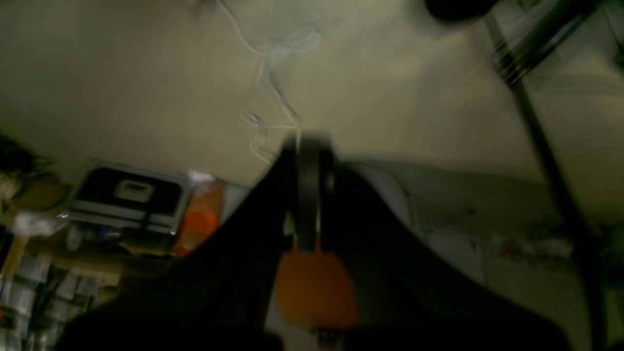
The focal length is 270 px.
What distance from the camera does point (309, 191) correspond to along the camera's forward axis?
89 millimetres

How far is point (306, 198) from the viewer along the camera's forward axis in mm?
89
